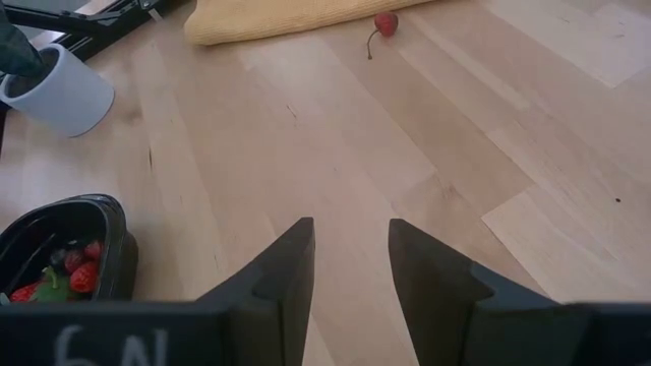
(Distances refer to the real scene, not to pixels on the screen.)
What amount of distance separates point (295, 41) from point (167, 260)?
0.282 metres

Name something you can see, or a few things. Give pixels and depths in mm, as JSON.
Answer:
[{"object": "tupperware", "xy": [61, 249], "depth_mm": 325}]

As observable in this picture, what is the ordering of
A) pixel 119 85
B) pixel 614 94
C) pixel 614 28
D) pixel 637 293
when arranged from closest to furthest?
pixel 637 293 < pixel 614 94 < pixel 614 28 < pixel 119 85

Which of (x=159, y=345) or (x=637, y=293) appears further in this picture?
(x=637, y=293)

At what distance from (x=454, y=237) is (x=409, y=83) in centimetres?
15.5

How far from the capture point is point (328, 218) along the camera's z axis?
0.274 metres

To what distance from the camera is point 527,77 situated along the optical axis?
28.0 centimetres

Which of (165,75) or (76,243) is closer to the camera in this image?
(76,243)

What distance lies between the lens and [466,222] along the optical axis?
24.0cm

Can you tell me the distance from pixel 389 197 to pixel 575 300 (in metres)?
0.135

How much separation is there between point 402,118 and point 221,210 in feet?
0.618

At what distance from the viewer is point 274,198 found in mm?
300

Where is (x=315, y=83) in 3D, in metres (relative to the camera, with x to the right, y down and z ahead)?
(-0.009, -0.107, 0.352)

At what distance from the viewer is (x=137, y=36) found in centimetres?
51.9

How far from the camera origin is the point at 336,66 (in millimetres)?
354

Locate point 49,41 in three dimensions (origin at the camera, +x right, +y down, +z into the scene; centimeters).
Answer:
(-45.7, -23.7, 54.2)

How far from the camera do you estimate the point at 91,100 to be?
16.70 inches

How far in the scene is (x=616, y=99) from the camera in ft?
0.814
